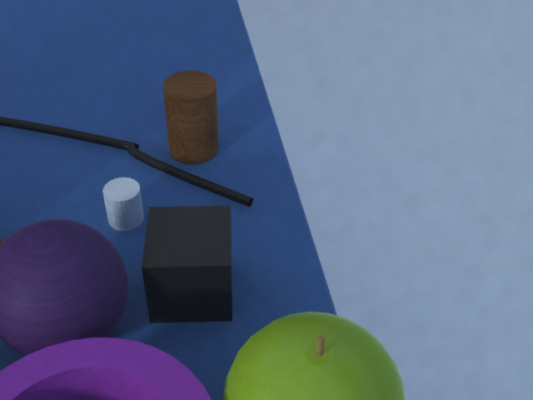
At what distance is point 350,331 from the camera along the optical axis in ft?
0.894

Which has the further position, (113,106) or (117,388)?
(113,106)

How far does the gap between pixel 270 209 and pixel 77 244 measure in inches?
5.65

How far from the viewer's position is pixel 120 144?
0.458m

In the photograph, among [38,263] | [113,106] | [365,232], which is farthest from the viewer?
[365,232]

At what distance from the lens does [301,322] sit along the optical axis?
0.901ft

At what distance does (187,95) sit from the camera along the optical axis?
42.1 centimetres

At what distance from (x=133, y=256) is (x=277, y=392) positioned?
0.536ft

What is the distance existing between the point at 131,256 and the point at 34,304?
9.9 centimetres

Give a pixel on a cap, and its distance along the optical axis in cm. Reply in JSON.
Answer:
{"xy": [123, 203], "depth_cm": 39.0}

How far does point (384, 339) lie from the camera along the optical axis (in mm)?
1454

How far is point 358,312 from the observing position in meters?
1.506

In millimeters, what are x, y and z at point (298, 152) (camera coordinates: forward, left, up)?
(1929, -91, 135)

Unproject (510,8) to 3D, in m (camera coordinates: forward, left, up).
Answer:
(2.617, -0.936, 0.732)

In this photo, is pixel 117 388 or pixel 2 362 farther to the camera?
pixel 2 362

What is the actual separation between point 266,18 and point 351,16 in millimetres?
318

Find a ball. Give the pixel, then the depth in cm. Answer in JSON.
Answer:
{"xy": [59, 285], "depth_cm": 29.6}

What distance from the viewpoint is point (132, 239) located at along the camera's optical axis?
399 millimetres

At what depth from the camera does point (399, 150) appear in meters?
1.944
